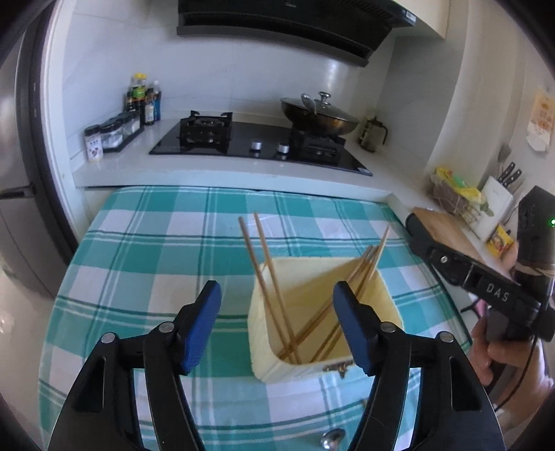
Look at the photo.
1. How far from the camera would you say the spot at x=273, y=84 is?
~33.7 inches
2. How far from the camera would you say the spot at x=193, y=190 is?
~20.3 inches
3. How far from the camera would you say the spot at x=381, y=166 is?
~33.3 inches
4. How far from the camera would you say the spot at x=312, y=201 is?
~23.1 inches
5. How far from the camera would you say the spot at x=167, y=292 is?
~12.2 inches
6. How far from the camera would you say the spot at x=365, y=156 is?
~35.1 inches
